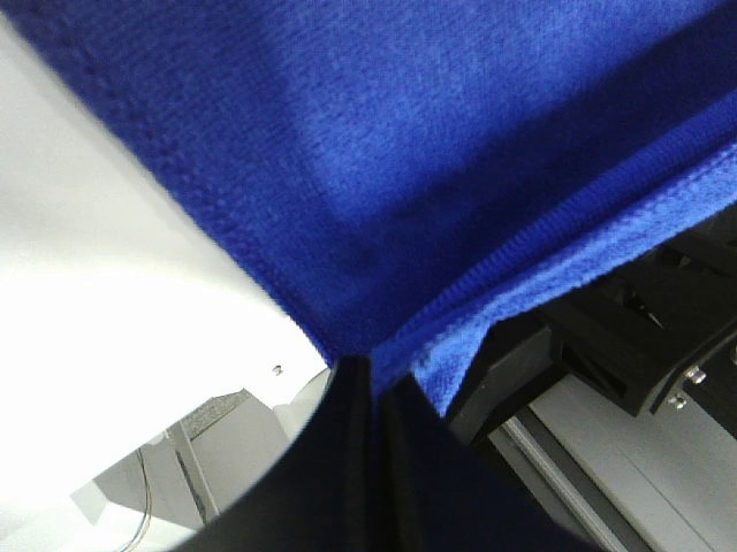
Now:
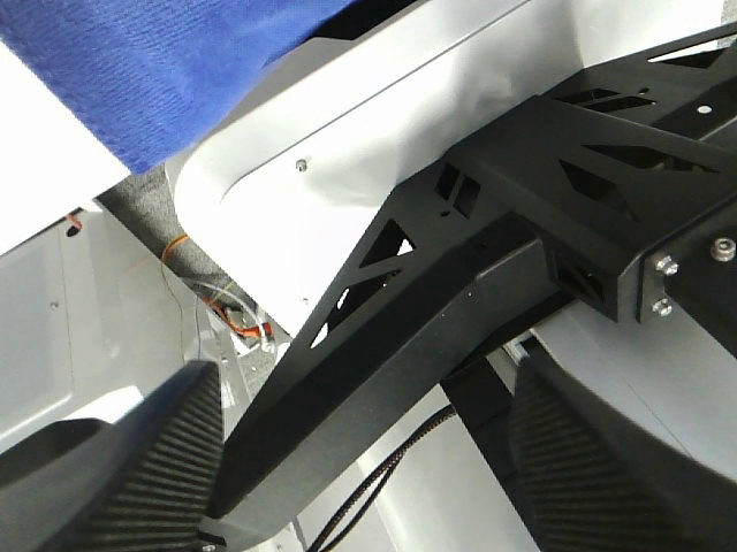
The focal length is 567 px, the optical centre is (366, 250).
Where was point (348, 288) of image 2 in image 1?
hidden
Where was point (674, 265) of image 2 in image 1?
[702, 375]
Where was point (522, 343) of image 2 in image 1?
[517, 414]
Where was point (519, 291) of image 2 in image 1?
[523, 372]
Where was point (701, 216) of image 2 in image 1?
[729, 329]
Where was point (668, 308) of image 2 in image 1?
[683, 403]
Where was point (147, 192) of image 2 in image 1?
hidden
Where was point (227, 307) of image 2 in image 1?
hidden
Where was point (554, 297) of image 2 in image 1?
[550, 371]
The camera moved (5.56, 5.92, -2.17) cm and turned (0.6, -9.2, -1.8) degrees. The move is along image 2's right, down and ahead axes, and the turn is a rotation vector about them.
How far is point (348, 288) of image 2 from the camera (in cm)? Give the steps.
In image 1: hidden, so can't triangulate
Estimated depth ≈ 37.7 cm
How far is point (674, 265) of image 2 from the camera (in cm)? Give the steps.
In image 1: (702, 375)
Lens distortion: small
Corrected for the turn = (702, 375) rotated by (-0.6, 9.2, 1.8) degrees = (835, 410)
Parallax in x = 835 - 674 = 161 px
Pixels from centre = 835 - 366 = 469 px
Depth = (focal length * move right - pixels from centre * move ahead) / parallax = (567 * 5.56 - 469 * (-2.17)) / 161 = (3152.52 - (-1017.73)) / 161 = 4170.25 / 161 = 25.9 cm
